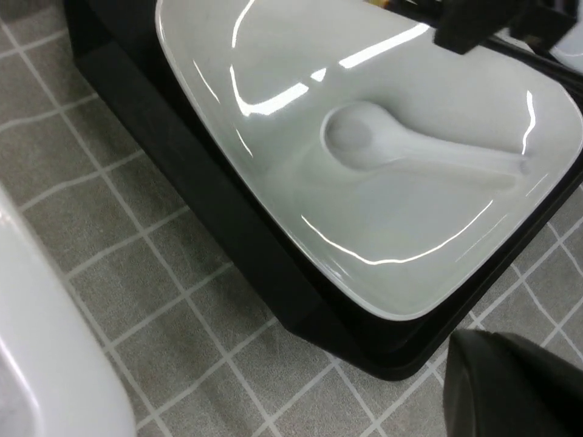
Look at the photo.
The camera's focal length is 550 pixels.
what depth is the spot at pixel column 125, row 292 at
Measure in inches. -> 11 inches.
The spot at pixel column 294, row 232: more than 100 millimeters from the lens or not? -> Yes.
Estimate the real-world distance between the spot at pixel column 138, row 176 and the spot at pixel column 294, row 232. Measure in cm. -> 9 centimeters.
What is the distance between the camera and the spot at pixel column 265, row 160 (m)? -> 0.32 meters.
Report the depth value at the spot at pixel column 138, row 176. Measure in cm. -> 30 centimeters.
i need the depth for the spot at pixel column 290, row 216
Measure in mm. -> 306 millimeters.
